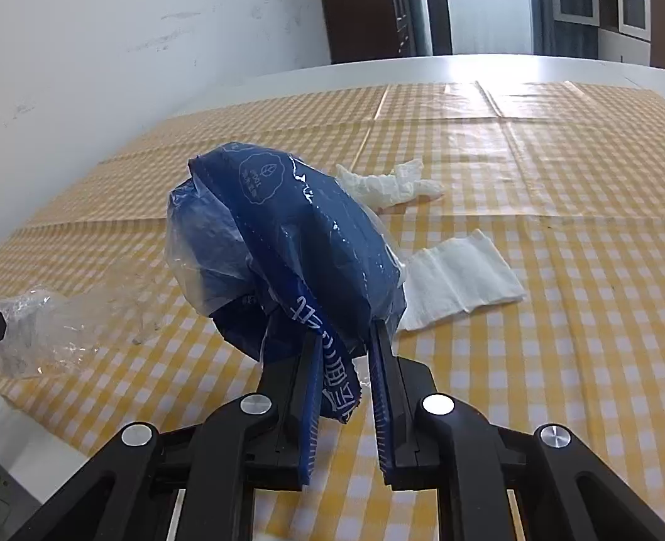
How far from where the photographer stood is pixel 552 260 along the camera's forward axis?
24.6 centimetres

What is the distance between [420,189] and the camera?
0.335 meters

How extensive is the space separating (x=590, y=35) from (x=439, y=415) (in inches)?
126.66

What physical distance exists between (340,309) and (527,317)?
0.154 m

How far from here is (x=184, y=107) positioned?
0.929 metres

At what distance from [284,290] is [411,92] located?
24.93 inches

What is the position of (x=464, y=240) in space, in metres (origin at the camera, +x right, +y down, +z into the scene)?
(0.098, -0.021, 0.276)

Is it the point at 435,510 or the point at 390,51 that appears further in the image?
the point at 390,51

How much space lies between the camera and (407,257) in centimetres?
27.7

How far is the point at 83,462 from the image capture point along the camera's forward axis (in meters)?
0.179

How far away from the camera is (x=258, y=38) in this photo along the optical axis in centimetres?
133.1

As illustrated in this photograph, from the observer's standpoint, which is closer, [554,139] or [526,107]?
[554,139]

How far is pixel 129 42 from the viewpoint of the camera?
2.445 feet

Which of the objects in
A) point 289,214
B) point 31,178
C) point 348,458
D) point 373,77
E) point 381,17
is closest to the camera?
point 289,214

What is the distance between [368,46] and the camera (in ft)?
6.619

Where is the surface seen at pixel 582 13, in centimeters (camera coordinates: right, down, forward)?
(185.0, -185.9, 192.5)

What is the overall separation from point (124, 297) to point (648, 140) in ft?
2.099

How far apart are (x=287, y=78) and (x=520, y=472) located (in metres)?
1.055

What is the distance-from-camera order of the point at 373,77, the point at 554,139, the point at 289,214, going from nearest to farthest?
the point at 289,214 < the point at 554,139 < the point at 373,77

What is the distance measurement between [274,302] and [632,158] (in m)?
0.450

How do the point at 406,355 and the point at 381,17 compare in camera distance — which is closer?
the point at 406,355

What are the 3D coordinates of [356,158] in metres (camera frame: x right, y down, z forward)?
(0.028, -0.129, 0.435)

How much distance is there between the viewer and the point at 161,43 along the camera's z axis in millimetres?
855
